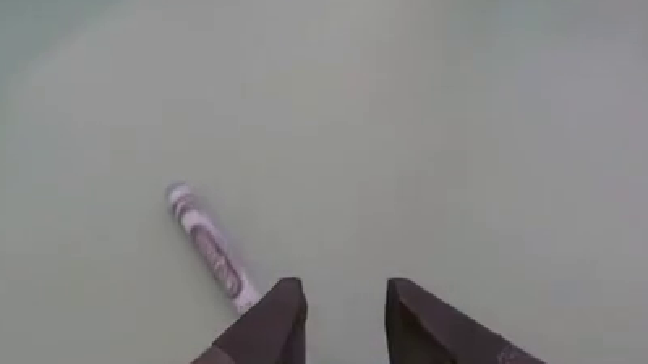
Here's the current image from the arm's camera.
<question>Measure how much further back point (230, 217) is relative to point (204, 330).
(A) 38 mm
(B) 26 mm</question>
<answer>B</answer>
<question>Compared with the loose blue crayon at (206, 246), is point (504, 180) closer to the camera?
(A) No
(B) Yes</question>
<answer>A</answer>
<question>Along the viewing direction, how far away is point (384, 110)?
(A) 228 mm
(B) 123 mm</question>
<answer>A</answer>
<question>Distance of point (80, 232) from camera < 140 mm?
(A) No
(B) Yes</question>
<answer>A</answer>
